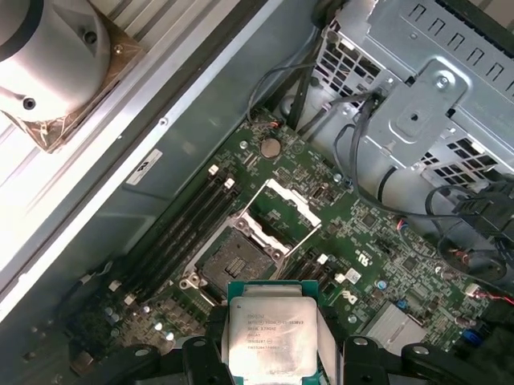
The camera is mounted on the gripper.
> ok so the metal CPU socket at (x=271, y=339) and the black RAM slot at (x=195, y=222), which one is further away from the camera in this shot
the black RAM slot
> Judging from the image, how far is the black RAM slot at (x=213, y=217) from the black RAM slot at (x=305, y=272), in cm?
10.6cm
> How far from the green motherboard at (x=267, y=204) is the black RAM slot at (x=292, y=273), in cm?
7.2cm
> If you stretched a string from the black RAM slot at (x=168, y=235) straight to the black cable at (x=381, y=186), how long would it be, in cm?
22.2cm
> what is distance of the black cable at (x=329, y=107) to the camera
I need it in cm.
34.0cm
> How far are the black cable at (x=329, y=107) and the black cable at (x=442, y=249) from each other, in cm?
18.2cm
